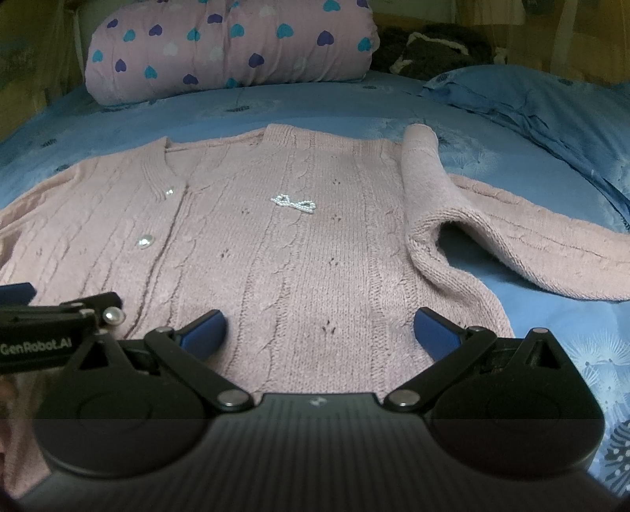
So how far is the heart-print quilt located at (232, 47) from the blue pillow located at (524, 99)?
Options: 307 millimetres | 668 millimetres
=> 668 millimetres
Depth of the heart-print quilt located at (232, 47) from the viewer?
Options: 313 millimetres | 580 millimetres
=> 580 millimetres
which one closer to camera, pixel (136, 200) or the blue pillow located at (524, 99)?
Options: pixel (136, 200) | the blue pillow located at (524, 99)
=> pixel (136, 200)
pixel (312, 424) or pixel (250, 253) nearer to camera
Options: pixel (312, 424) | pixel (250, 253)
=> pixel (312, 424)
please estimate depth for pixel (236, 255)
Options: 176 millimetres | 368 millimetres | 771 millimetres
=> 176 millimetres
